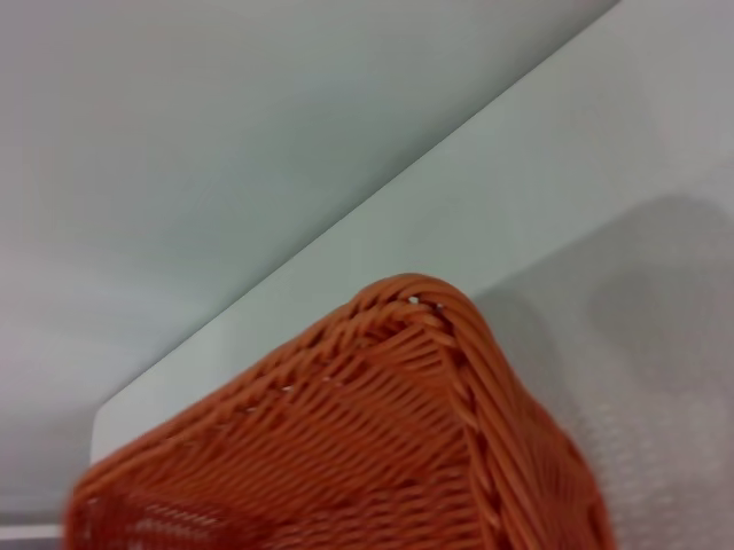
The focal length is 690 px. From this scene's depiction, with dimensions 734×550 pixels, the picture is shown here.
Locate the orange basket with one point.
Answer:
[391, 423]

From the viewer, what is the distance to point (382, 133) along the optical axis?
39.9 centimetres

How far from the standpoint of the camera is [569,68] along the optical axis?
332 mm

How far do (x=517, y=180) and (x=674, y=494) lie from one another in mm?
161

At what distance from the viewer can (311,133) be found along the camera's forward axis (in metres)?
0.391

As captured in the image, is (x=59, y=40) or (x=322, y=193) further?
(x=322, y=193)

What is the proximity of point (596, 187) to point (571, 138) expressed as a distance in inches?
1.21

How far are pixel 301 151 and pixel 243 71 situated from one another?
7.2 cm

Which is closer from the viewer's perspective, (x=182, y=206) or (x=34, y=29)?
(x=34, y=29)

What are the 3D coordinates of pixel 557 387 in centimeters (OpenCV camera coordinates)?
(7.8, 4.7, 29.5)

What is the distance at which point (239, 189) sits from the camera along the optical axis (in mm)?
431

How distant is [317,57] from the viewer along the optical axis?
34.1 centimetres

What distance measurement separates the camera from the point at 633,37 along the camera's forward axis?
0.307 m

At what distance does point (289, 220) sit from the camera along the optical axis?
470 mm

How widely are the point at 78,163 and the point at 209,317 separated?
226 millimetres

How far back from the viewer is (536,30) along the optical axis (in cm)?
34.1

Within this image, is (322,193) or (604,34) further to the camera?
(322,193)

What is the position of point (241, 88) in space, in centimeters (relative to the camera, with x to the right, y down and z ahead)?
(-6.7, -9.5, 35.3)
